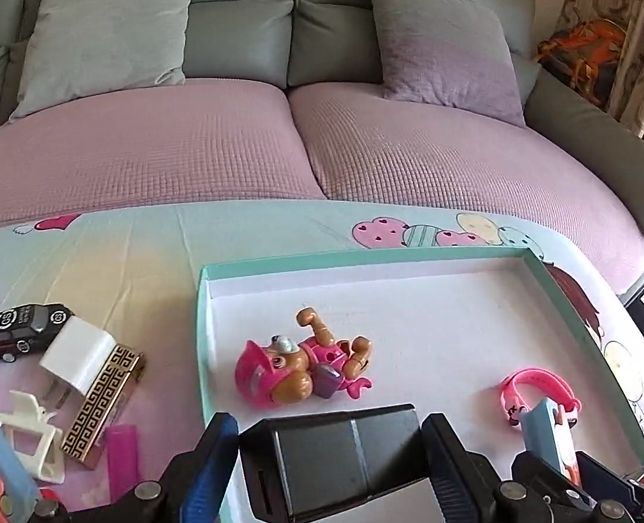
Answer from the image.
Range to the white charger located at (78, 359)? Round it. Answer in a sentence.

That's 7 in.

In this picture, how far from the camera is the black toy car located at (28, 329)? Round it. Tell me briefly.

Estimated at 7 in.

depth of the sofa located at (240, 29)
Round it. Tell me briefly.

Estimated at 29 in.

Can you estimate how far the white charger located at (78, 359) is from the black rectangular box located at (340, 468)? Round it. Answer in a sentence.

I get 7 in.

